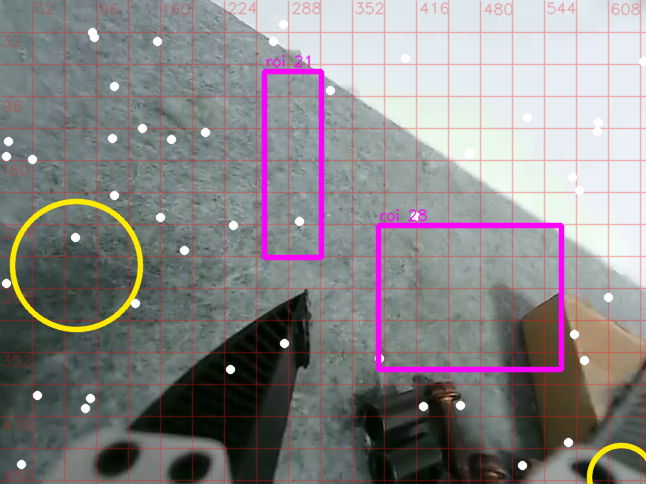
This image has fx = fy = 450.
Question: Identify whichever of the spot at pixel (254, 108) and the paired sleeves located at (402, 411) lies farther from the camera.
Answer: the spot at pixel (254, 108)

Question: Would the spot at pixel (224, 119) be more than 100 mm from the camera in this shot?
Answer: yes

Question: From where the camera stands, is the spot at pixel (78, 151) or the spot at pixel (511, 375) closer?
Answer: the spot at pixel (78, 151)

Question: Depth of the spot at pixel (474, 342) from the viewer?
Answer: 314 mm

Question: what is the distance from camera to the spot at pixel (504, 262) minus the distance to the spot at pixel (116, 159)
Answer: 161 mm

